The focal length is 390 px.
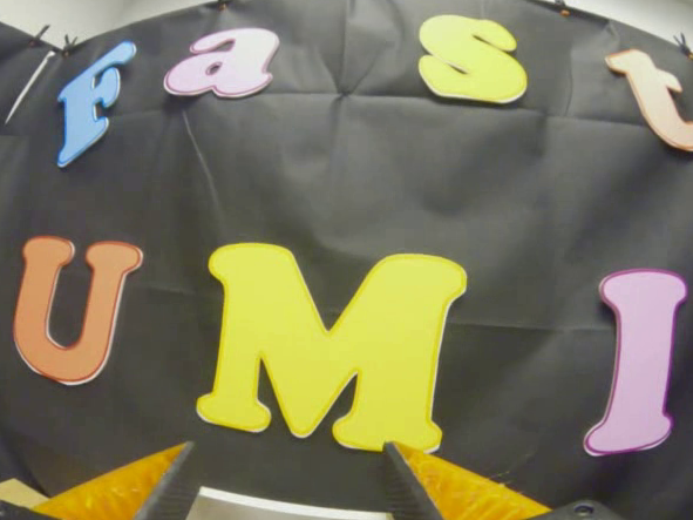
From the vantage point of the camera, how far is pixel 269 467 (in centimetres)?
45.4

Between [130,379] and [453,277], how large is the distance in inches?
20.27

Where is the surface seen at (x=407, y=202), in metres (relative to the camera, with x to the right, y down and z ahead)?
(0.085, -0.089, 0.504)

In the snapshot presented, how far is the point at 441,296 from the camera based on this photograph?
18.39 inches

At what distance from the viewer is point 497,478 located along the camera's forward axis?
1.299 ft

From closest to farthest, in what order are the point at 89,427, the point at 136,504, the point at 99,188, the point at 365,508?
the point at 136,504, the point at 365,508, the point at 89,427, the point at 99,188

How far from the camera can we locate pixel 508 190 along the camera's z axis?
1.613ft

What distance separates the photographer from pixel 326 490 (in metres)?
0.435

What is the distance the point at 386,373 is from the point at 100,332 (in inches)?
18.29

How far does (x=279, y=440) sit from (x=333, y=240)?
12.87 inches

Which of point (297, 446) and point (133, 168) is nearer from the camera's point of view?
point (297, 446)

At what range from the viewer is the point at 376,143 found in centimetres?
53.0

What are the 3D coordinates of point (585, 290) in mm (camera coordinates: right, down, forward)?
(334, 39, 440)

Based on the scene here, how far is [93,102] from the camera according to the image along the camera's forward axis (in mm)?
640

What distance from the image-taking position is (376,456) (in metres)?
0.440

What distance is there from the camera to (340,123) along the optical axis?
0.545 meters

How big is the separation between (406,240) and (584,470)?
0.465 metres

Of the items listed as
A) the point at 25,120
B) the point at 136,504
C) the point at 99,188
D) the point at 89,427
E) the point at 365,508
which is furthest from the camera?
the point at 25,120

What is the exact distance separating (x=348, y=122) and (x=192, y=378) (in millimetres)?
498

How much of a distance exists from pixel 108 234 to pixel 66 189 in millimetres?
194

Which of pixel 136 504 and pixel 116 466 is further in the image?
pixel 116 466

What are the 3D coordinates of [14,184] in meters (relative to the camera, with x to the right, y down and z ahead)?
(-0.783, -0.233, 0.617)

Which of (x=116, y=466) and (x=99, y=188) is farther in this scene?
(x=99, y=188)
